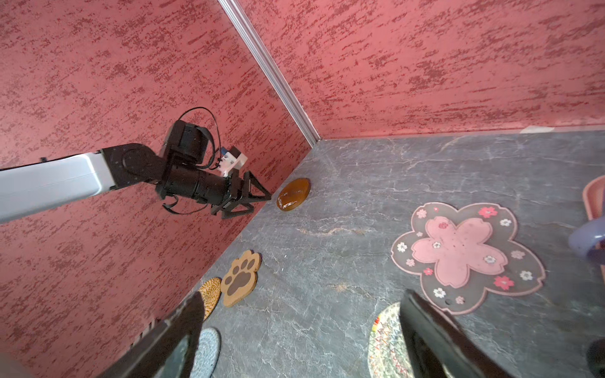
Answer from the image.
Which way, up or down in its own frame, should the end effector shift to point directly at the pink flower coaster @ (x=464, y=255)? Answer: down
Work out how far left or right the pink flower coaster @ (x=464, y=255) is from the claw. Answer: 8.4 inches right
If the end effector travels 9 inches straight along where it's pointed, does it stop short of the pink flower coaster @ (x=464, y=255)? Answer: nope
